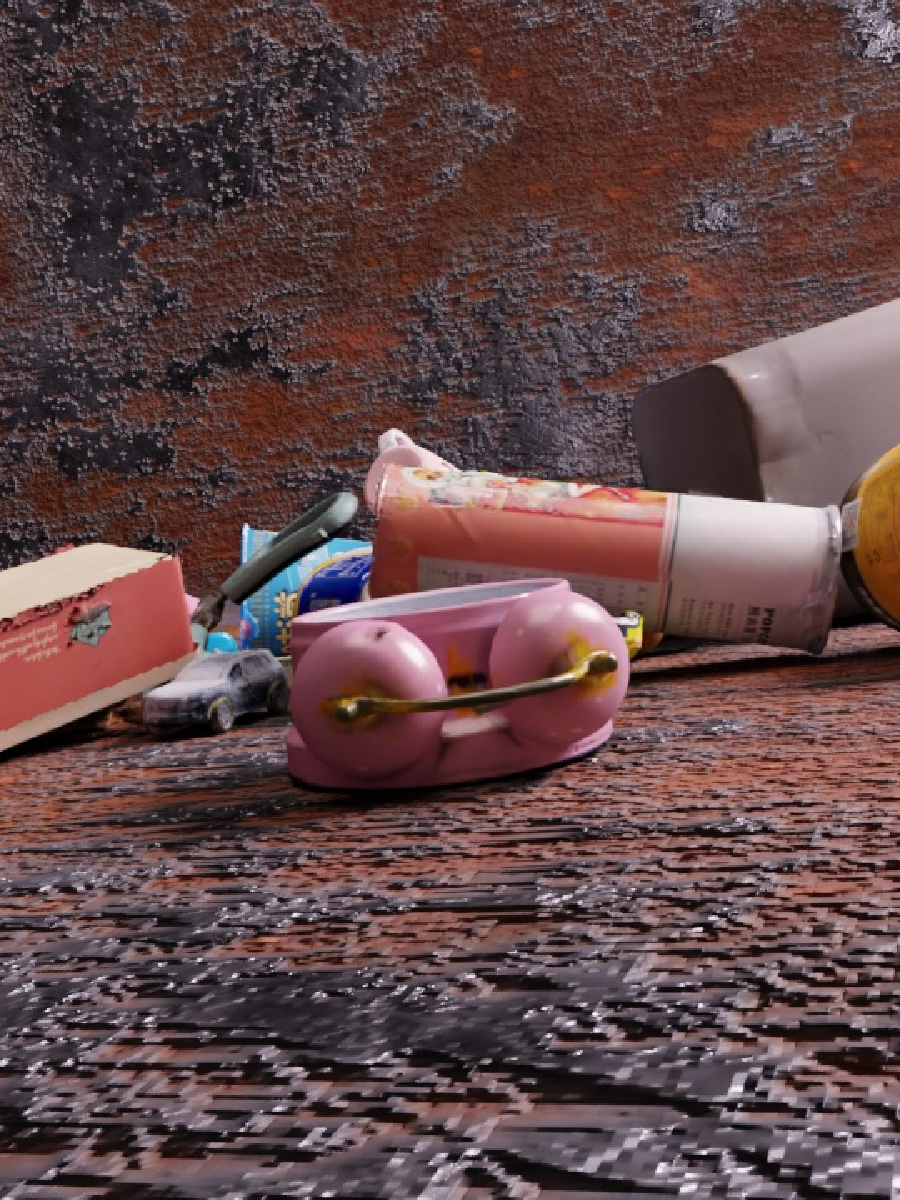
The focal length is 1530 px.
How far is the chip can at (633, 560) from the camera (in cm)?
72.9
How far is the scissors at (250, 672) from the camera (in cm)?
85.0
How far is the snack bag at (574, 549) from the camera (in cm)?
94.0
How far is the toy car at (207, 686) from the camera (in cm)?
73.7
